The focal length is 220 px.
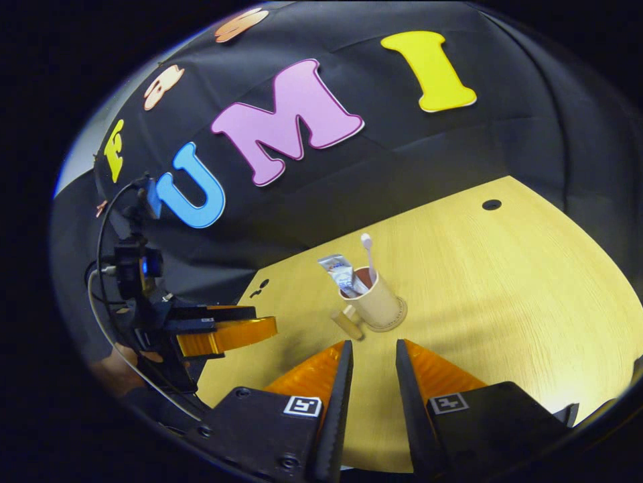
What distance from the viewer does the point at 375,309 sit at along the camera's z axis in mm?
324

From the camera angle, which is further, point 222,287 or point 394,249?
point 222,287

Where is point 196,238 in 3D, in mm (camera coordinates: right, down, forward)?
(-529, -19, 796)

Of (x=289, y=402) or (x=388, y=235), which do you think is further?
(x=388, y=235)

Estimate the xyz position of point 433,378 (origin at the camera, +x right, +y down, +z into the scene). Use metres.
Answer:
(0.054, 0.081, 0.079)

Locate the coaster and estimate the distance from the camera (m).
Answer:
(394,323), 0.338 m

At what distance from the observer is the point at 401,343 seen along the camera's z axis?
12.7 centimetres

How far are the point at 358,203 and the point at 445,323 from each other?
45.7 centimetres

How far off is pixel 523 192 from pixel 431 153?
0.934ft

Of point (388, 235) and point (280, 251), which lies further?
point (280, 251)

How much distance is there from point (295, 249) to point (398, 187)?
445mm

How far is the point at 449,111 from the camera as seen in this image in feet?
1.25

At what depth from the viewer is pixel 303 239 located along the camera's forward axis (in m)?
0.76

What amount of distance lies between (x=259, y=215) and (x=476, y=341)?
2.284 ft

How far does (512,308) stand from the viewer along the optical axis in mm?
211

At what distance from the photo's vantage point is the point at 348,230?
27.94 inches

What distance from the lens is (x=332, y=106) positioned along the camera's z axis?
441 millimetres

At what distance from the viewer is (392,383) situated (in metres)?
0.25
